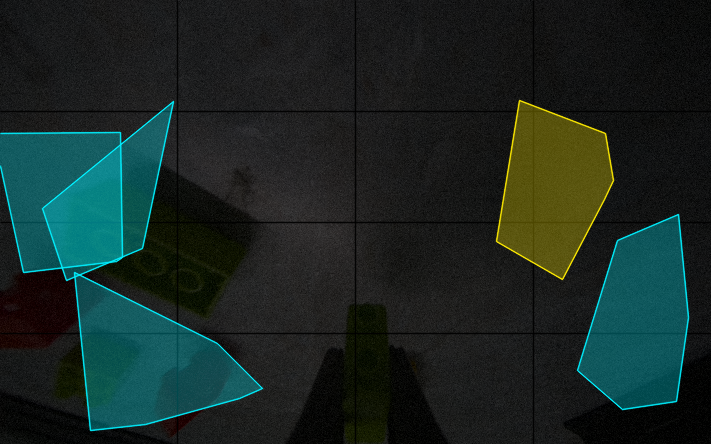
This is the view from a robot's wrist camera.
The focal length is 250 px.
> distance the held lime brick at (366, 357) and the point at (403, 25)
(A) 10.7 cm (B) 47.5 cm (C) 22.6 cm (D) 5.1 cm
A
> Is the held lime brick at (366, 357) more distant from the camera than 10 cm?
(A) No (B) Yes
A
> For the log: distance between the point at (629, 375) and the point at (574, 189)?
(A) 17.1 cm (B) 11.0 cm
A
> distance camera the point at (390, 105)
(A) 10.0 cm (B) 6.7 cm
A
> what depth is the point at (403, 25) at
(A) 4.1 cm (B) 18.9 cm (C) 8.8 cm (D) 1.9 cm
C
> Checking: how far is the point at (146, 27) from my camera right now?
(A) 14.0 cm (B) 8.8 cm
B
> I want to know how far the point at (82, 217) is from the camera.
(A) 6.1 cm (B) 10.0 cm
B
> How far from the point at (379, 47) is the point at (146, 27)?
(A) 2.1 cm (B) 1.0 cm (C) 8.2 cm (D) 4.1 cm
C
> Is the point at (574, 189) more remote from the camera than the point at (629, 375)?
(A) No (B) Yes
A
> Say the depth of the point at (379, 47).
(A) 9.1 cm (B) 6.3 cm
A
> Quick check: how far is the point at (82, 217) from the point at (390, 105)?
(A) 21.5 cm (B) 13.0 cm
B
